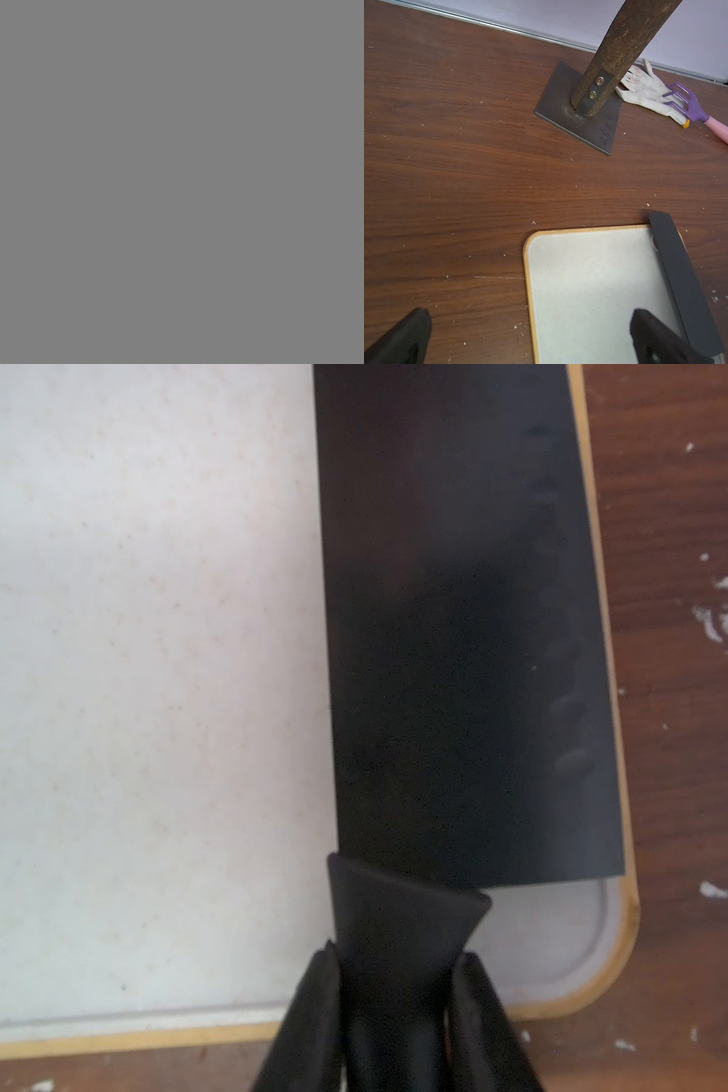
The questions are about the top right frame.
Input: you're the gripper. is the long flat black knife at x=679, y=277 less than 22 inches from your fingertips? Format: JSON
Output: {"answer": true}
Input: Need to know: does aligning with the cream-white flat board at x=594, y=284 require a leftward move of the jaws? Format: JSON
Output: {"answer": false}
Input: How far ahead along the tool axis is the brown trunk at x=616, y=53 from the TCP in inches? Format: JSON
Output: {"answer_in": 9.3}
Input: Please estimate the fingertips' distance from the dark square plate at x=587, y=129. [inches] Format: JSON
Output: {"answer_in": 11.9}
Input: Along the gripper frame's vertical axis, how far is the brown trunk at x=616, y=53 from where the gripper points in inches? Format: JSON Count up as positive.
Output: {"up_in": 4.7}
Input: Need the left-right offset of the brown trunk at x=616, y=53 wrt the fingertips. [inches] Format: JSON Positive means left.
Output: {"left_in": -4.3}
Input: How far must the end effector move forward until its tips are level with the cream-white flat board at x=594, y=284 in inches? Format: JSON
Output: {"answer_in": 4.5}
